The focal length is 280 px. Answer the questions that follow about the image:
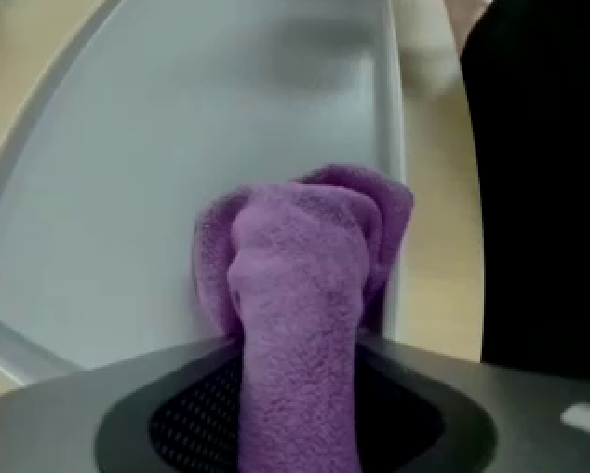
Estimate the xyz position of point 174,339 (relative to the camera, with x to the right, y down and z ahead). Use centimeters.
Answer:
(-5.6, 4.9, 12.4)

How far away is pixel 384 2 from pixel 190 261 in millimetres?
225

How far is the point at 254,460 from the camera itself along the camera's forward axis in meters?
0.08

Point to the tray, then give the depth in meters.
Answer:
[67,231], 0.138 meters

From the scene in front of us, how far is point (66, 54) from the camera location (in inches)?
6.52

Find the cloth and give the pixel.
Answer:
[302,343]

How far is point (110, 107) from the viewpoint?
0.16m

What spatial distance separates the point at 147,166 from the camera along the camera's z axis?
14.7 cm

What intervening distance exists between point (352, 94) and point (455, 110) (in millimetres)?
79

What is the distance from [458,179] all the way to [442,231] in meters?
0.04

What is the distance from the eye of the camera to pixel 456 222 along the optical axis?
147mm

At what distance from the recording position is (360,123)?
0.15 metres

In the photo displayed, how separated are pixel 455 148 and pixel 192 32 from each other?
211 millimetres

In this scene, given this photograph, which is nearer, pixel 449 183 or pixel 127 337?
pixel 127 337

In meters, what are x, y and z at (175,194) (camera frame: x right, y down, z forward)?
(-0.064, -0.022, 0.142)

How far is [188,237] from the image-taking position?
0.14 meters

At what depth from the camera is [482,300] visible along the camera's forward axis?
13.6 centimetres

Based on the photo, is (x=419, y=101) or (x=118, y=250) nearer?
(x=118, y=250)

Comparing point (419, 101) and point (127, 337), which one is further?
point (419, 101)
